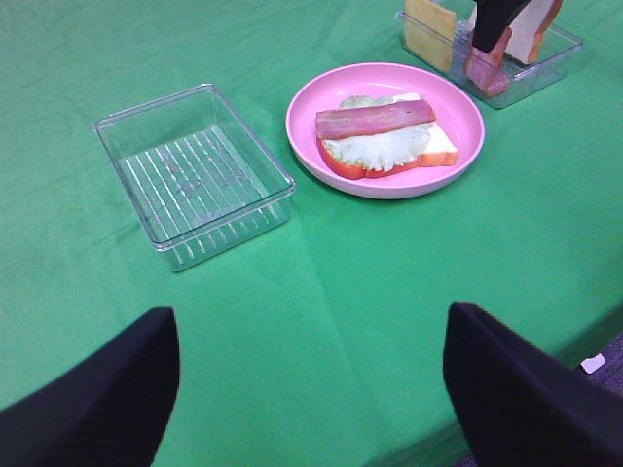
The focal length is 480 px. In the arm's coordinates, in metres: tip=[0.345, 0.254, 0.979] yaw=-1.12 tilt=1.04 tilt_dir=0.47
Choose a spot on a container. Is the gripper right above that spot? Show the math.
Container: at (206, 187)
Where the gripper would land: below the picture
Gap right in the picture ≈ -0.106 m
Gap up in the picture ≈ 0.280 m
Picture right, in the arm's axes = (cos(yaw), sin(yaw)) = (cos(-1.12), sin(-1.12)) = (0.436, -0.900)
Picture up, in the arm's axes = (-sin(yaw), cos(yaw)) = (0.900, 0.436)
Move = gap right × picture right + gap up × picture up = -0.106 × (0.436, -0.900) + 0.280 × (0.900, 0.436) = (0.206, 0.217) m
Goal = tip + move = (0.345, 0.254) + (0.206, 0.217) = (0.551, 0.471) m
Length of the move = √(0.206² + 0.217²) = 0.299 m
Lined up (within 0.02 m)? 0.299 ≥ 0.02, so no
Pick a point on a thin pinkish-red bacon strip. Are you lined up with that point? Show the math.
Thin pinkish-red bacon strip: at (341, 124)
Where the gripper would land: below the picture
Gap right in the picture ≈ 0.034 m
Gap up in the picture ≈ 0.347 m
Picture right, in the arm's axes = (cos(yaw), sin(yaw)) = (cos(-1.12), sin(-1.12)) = (0.436, -0.900)
Picture up, in the arm's axes = (-sin(yaw), cos(yaw)) = (0.900, 0.436)
Move = gap right × picture right + gap up × picture up = 0.034 × (0.436, -0.900) + 0.347 × (0.900, 0.436) = (0.327, 0.121) m
Goal = tip + move = (0.345, 0.254) + (0.327, 0.121) = (0.672, 0.375) m
Length of the move = √(0.327² + 0.121²) = 0.349 m
Lined up (within 0.02 m)? 0.349 ≥ 0.02, so no
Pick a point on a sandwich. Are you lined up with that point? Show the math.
Sandwich: at (387, 135)
Where the gripper would land: below the picture
Gap right in the picture ≈ 0.083 m
Gap up in the picture ≈ 0.328 m
Picture right, in the arm's axes = (cos(yaw), sin(yaw)) = (cos(-1.12), sin(-1.12)) = (0.436, -0.900)
Picture up, in the arm's axes = (-sin(yaw), cos(yaw)) = (0.900, 0.436)
Move = gap right × picture right + gap up × picture up = 0.083 × (0.436, -0.900) + 0.328 × (0.900, 0.436) = (0.331, 0.068) m
Goal = tip + move = (0.345, 0.254) + (0.331, 0.068) = (0.676, 0.322) m
Length of the move = √(0.331² + 0.068²) = 0.338 m
Lined up (within 0.02 m)? 0.338 ≥ 0.02, so no
